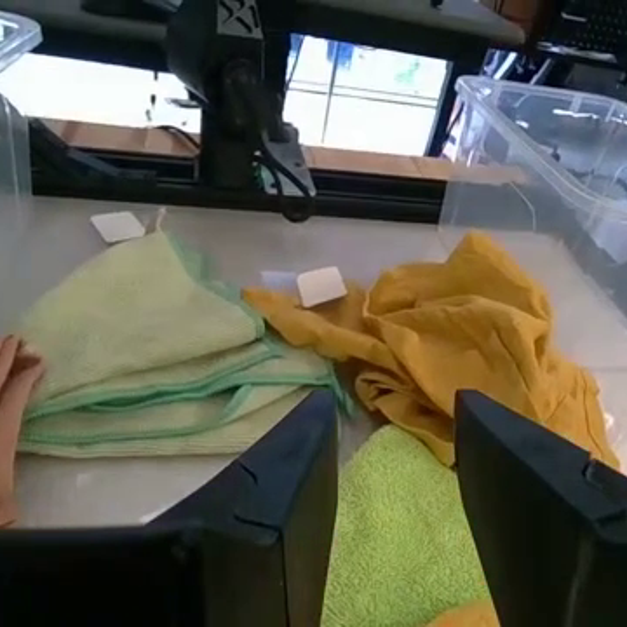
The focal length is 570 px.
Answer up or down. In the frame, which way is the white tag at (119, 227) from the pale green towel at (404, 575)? Up
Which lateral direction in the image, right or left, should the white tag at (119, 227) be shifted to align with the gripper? Right
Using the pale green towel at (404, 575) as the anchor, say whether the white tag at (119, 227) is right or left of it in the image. Left
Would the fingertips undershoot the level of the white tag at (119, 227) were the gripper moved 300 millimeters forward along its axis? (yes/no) Yes
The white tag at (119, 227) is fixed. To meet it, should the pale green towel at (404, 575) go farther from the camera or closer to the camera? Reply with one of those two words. Farther
